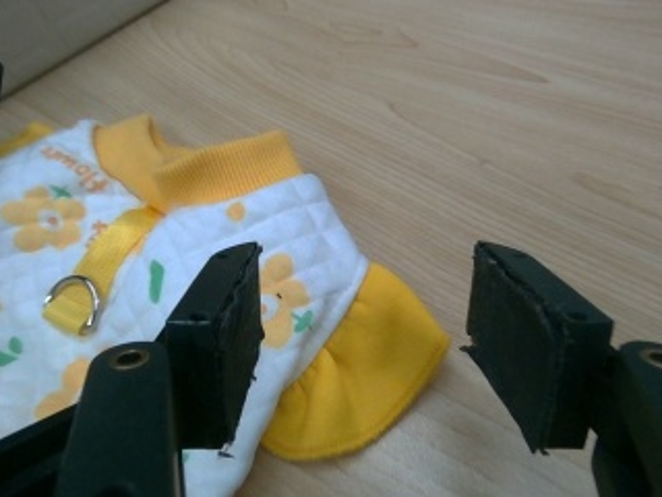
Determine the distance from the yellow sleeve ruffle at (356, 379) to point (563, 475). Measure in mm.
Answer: 60
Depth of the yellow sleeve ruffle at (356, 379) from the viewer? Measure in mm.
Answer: 135
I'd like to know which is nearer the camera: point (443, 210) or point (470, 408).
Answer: point (470, 408)
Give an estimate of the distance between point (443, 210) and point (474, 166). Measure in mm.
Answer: 27
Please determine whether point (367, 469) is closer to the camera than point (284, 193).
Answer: yes
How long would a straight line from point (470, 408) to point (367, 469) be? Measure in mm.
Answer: 35
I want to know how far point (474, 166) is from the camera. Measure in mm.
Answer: 186
